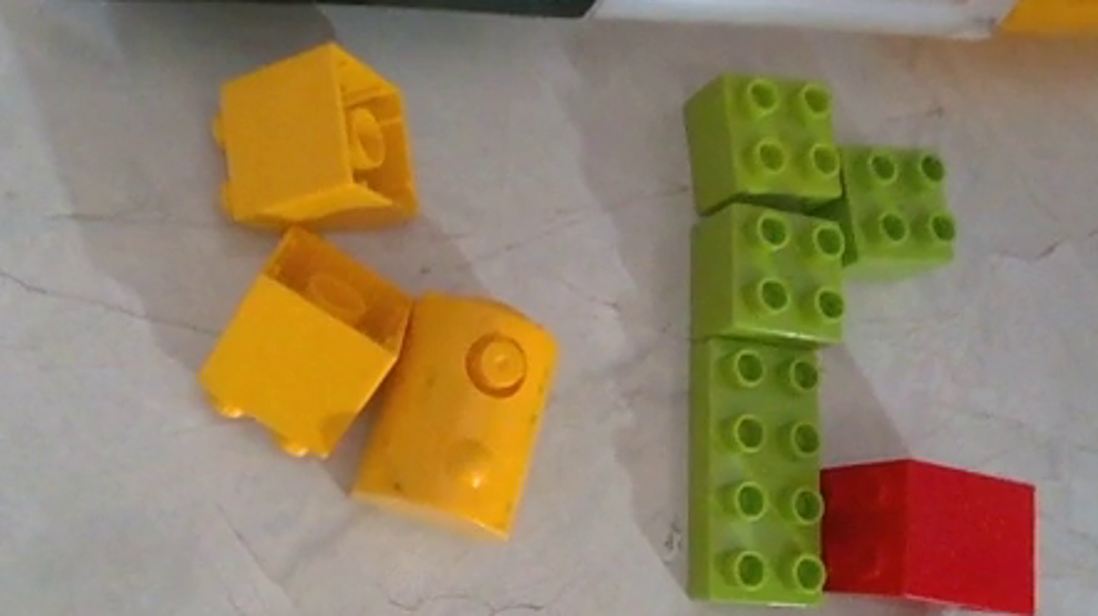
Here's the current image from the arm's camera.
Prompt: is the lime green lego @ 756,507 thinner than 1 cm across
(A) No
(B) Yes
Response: A

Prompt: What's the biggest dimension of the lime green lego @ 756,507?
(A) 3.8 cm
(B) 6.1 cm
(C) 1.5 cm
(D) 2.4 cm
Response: B

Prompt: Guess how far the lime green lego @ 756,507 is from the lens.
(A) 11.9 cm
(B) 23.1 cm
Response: B

